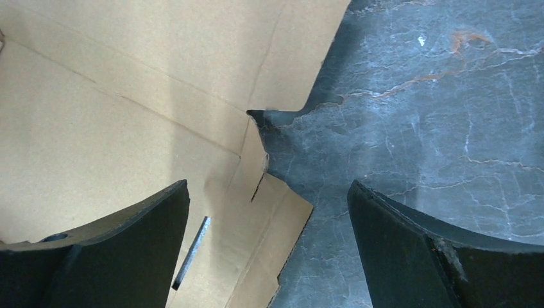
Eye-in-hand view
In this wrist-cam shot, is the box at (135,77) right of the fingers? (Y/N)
N.
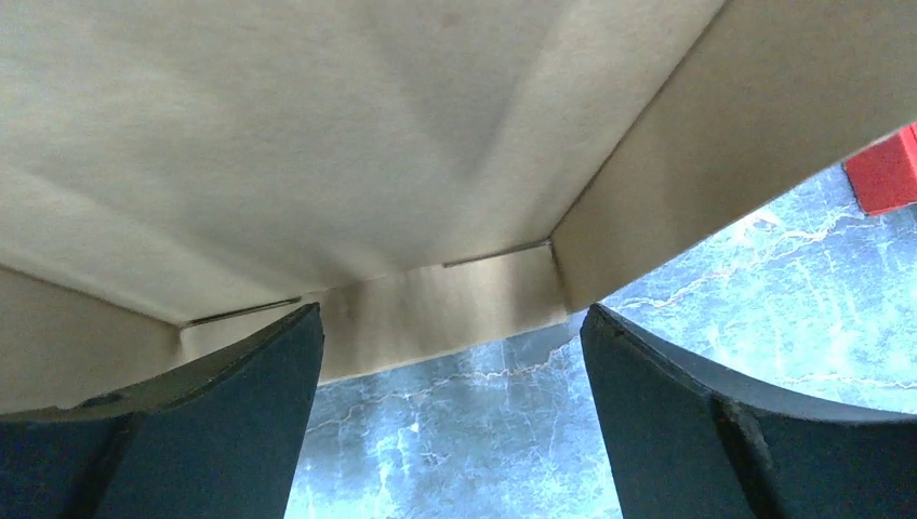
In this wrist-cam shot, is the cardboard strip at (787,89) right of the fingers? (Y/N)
Y.
